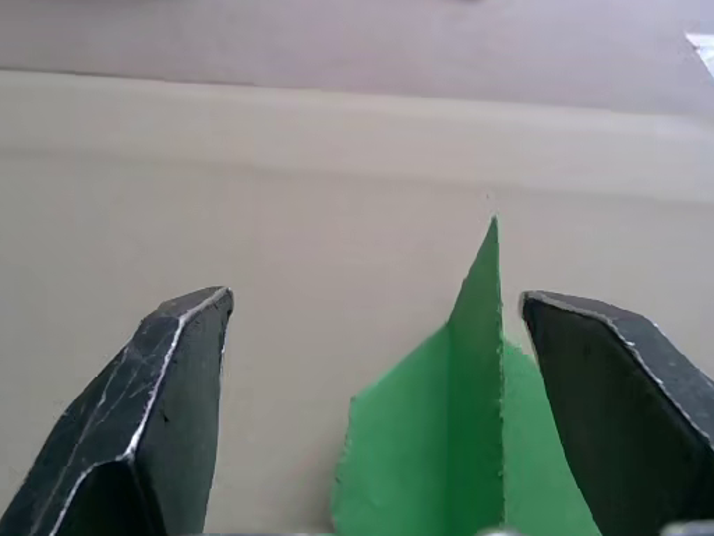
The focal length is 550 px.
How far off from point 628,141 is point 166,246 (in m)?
0.206

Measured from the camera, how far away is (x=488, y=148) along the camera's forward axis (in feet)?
0.778

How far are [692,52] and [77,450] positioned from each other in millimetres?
343

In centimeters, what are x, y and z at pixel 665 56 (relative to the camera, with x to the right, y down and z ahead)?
(16.5, -11.3, 28.7)

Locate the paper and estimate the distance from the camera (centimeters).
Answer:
(451, 457), 14.1 centimeters

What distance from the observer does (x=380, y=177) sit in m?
0.224

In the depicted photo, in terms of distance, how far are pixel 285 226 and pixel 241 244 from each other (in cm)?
1.8

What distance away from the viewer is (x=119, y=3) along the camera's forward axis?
0.273m

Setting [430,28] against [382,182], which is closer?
[382,182]

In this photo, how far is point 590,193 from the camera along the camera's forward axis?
0.747 feet

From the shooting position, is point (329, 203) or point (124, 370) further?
point (329, 203)

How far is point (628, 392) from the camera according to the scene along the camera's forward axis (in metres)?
0.071

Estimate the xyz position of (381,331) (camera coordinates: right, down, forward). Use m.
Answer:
(0.008, 0.021, 0.181)

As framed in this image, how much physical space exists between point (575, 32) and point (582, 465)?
10.79 inches

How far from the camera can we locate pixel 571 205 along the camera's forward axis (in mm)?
223

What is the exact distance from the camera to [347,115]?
242mm

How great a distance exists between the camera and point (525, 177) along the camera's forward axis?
0.229 metres

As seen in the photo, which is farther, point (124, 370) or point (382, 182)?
point (382, 182)
